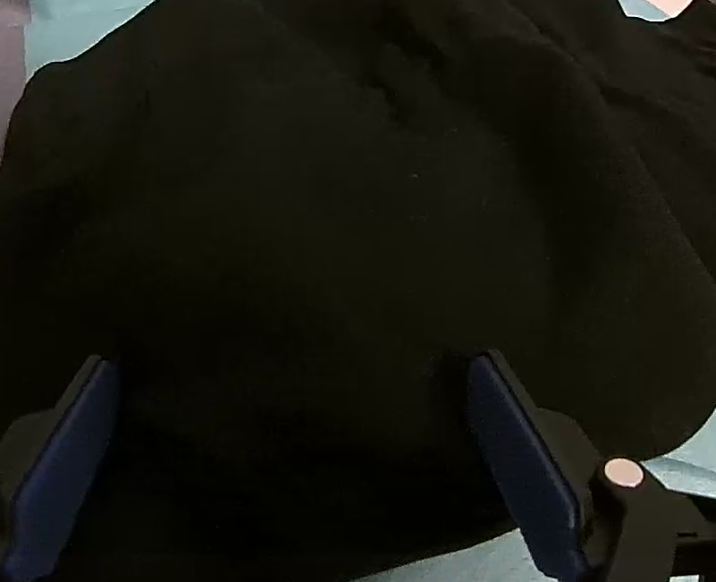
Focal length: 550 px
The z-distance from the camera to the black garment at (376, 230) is 12 cm.
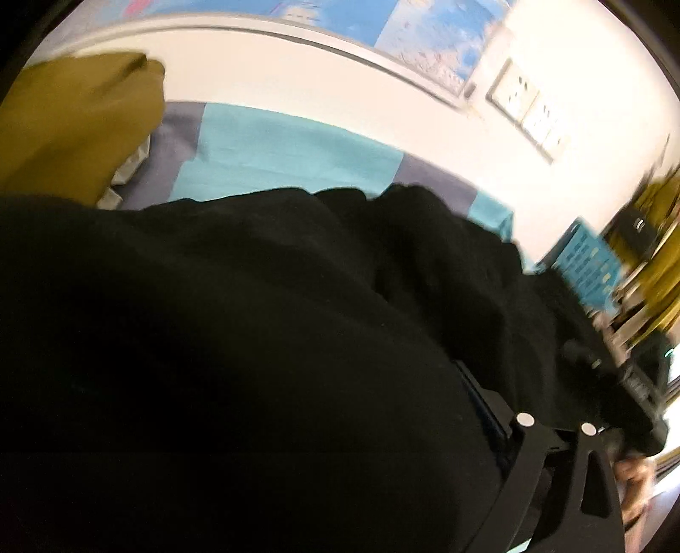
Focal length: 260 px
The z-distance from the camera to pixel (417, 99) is 25 cm.
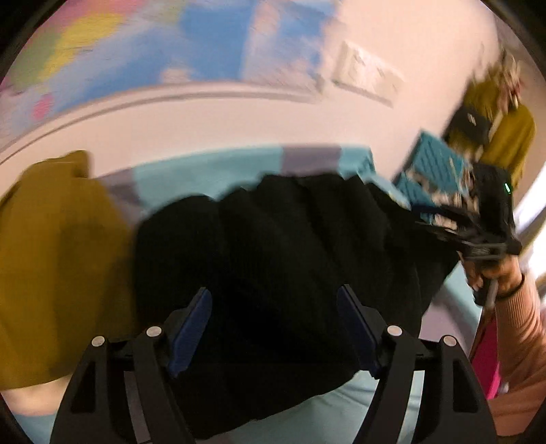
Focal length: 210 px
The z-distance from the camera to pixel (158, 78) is 18 cm.
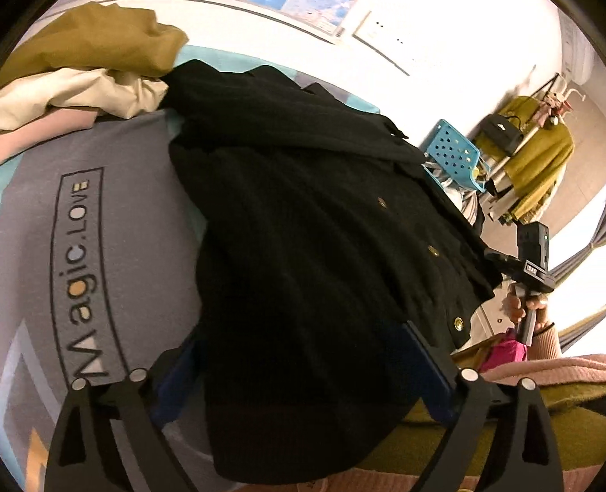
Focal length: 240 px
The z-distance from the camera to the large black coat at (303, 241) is 15 cm.
